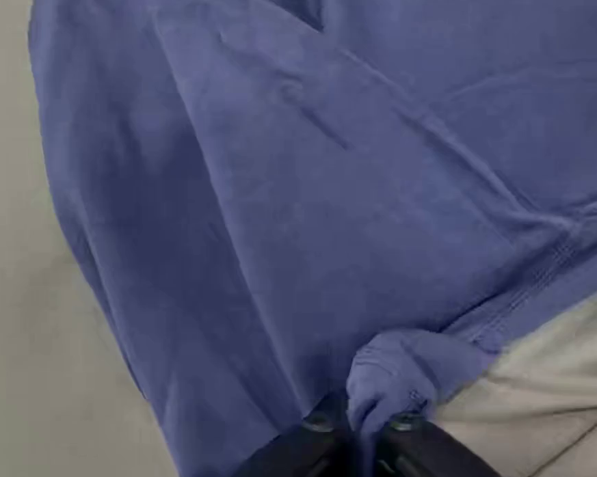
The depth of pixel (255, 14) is 12.2 centimeters.
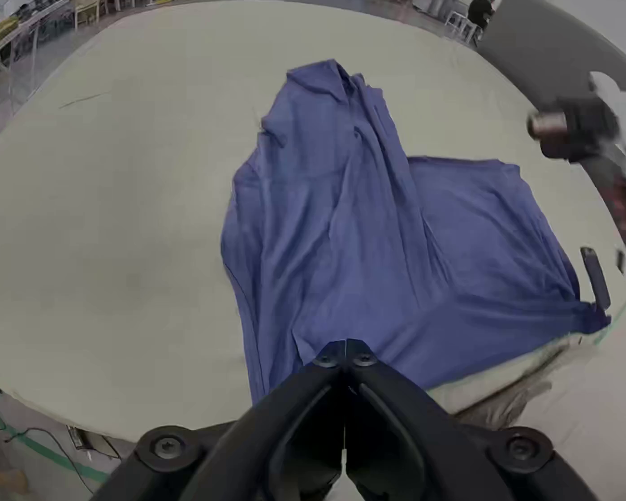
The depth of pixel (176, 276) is 24.4 centimeters.
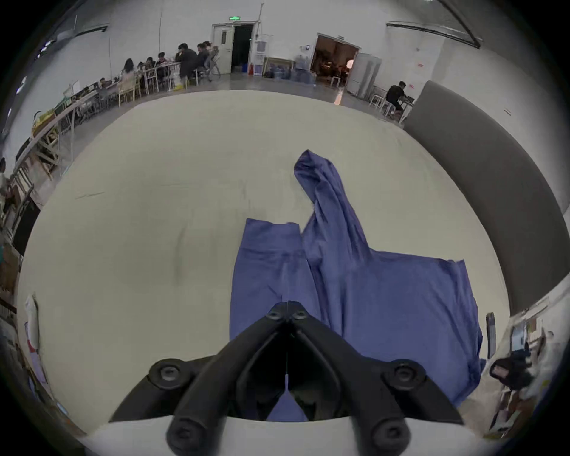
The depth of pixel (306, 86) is 386.8 centimeters.
